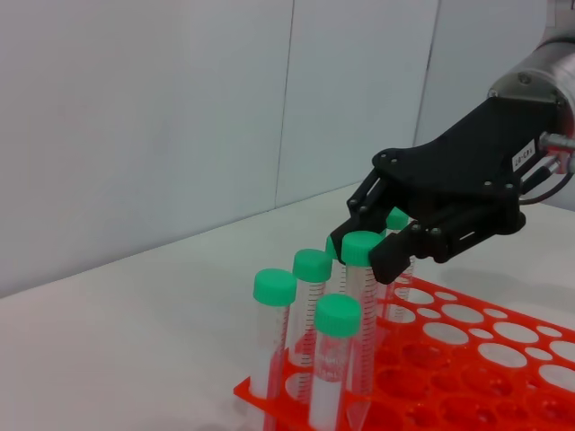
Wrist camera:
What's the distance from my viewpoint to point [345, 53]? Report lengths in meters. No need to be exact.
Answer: 0.74 meters.
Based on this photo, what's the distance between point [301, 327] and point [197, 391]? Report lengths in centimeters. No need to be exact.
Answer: 10 centimeters.
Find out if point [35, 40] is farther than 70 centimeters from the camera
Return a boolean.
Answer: False
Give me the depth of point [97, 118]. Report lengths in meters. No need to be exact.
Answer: 0.48 meters.
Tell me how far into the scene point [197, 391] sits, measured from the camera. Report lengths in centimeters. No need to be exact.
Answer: 37 centimeters.
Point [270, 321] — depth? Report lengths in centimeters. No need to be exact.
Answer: 27 centimeters.
